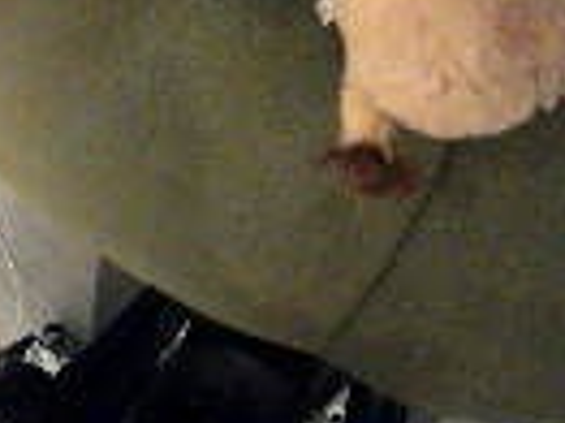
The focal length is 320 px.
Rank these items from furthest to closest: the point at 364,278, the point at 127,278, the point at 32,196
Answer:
the point at 127,278 > the point at 32,196 > the point at 364,278

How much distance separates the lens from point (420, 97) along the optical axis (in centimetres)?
8.0

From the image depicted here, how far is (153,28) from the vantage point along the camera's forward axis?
0.459ft

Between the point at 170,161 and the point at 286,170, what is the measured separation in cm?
6.8

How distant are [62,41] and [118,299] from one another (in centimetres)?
41.8

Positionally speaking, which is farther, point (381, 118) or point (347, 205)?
point (347, 205)

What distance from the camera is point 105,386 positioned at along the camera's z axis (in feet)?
0.750

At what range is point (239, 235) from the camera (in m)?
0.195

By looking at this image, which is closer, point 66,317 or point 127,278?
point 127,278

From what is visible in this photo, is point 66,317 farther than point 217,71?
Yes

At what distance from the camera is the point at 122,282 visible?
0.440 meters

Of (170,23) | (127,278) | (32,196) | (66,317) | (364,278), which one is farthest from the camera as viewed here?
(66,317)

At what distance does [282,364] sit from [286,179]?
12.83 inches

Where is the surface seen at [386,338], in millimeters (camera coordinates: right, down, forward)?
(71, 84, 222)

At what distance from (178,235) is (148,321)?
0.425ft

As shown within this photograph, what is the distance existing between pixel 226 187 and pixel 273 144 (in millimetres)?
38

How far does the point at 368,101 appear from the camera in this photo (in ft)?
0.310

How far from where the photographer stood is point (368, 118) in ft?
0.314

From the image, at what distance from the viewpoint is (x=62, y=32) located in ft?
0.490

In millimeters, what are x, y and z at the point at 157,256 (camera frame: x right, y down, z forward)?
(-87, 36, 226)

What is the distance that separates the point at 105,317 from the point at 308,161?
50.2 centimetres

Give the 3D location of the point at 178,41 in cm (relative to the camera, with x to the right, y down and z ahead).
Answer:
(-4.8, -8.5, 14.2)

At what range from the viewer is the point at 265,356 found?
42.0 centimetres
